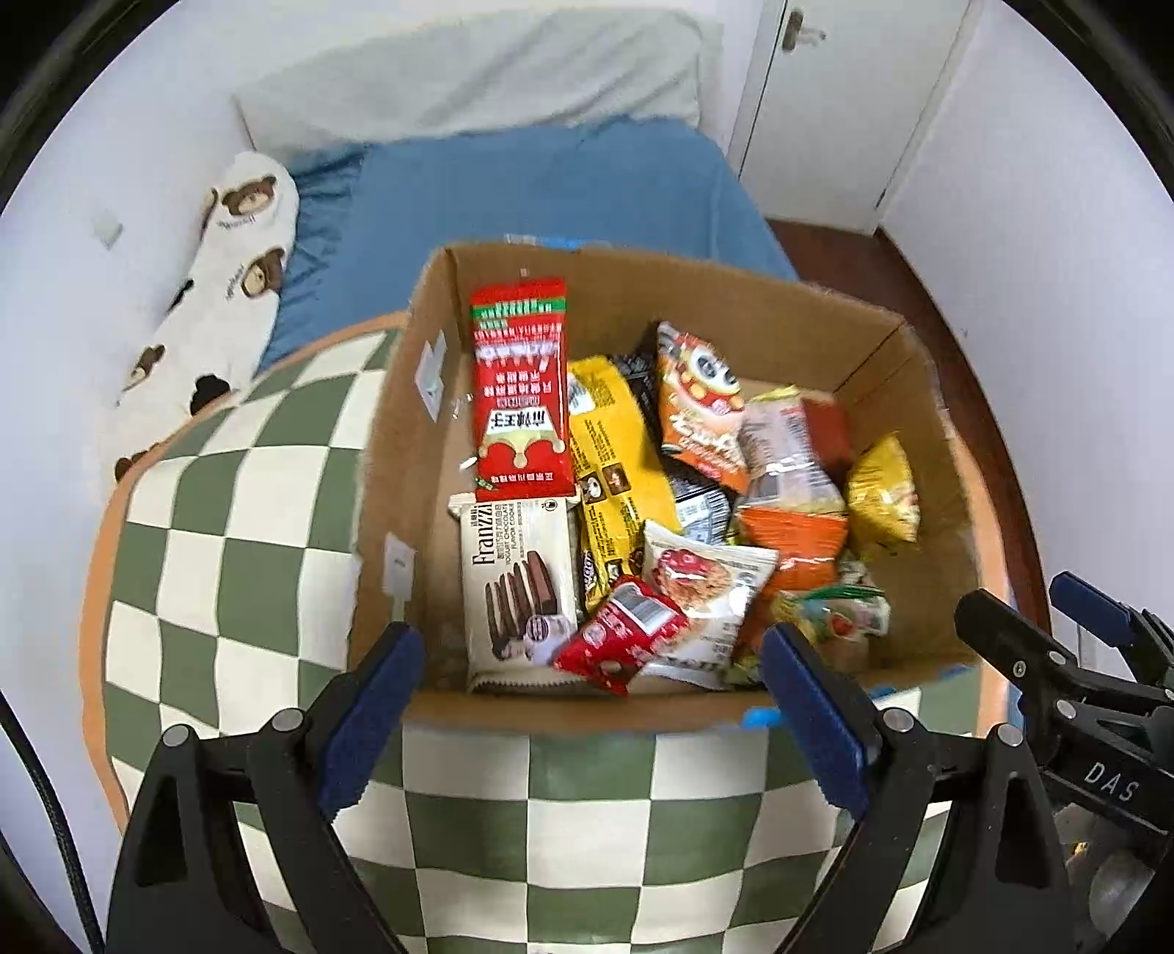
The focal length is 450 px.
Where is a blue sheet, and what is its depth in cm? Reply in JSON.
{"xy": [654, 187], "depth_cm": 91.2}
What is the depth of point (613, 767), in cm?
24.6
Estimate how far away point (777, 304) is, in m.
0.27
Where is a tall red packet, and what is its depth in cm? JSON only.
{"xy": [519, 323], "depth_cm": 25.6}
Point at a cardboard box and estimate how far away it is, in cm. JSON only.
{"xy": [784, 332], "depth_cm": 28.9}
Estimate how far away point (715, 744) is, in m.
0.26
